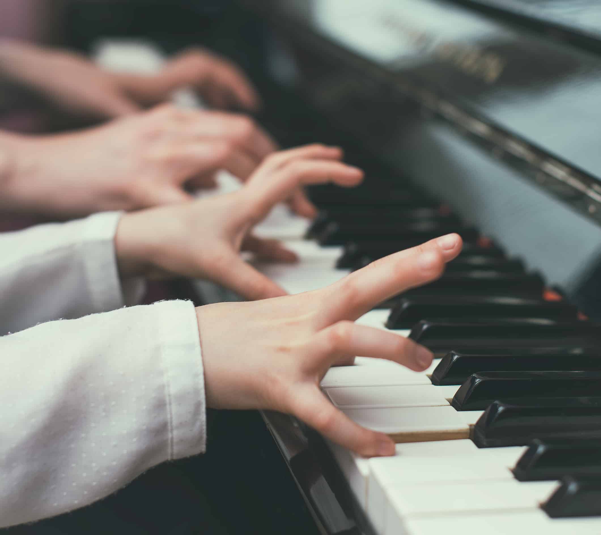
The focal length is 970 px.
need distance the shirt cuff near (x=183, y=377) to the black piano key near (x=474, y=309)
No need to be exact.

149 mm.

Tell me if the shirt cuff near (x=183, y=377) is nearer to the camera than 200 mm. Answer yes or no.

No.

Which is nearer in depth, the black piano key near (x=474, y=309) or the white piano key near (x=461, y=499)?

The white piano key.

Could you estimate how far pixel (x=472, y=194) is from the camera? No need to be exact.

572 mm.

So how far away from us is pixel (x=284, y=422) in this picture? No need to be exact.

388 mm.

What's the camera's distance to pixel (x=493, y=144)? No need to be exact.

540 mm.

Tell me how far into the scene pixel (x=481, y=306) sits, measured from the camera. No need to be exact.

453 mm.

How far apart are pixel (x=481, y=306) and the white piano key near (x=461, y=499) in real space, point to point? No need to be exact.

145 mm.

